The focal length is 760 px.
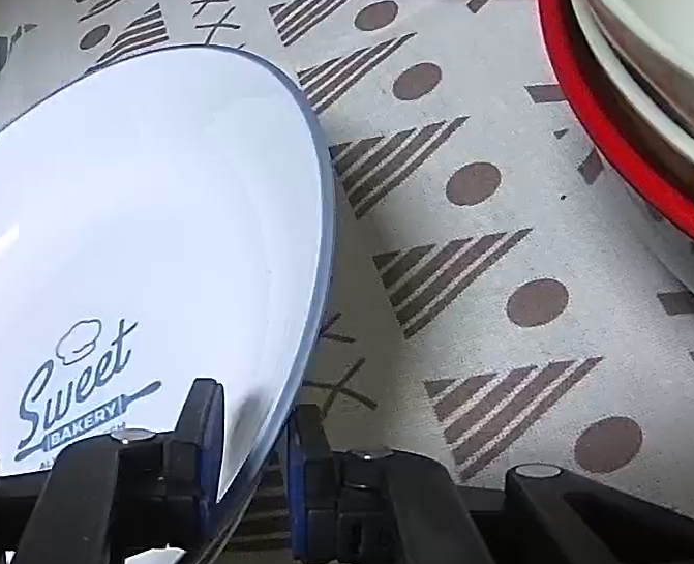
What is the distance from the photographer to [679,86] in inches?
4.31

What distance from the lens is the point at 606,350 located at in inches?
7.81

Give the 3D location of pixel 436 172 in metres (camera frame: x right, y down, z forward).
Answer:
(0.029, -0.034, 0.242)

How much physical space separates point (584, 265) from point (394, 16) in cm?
12.8

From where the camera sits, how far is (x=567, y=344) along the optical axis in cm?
20.3

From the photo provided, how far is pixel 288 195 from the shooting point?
0.17 metres

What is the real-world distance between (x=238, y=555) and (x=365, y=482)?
0.389 ft

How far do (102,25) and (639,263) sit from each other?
0.908 ft

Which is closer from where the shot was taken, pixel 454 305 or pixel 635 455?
pixel 635 455

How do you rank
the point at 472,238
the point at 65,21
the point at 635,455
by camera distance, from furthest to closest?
the point at 65,21
the point at 472,238
the point at 635,455

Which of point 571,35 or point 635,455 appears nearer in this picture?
point 571,35

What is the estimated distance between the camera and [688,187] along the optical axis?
0.12m

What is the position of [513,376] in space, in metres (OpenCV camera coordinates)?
(0.045, 0.026, 0.204)

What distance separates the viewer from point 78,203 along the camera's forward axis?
0.22 metres

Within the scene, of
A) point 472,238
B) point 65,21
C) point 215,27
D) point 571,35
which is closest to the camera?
point 571,35

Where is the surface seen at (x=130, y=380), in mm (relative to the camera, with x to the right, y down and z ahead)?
(-54, 25, 187)

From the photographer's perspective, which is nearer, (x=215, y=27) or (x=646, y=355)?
(x=646, y=355)

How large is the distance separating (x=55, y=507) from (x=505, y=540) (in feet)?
0.17

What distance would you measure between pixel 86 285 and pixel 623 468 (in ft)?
0.50

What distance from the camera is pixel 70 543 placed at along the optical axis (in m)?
0.07

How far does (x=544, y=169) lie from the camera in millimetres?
229

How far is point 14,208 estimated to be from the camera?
0.734 feet

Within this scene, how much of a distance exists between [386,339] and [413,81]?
0.310ft
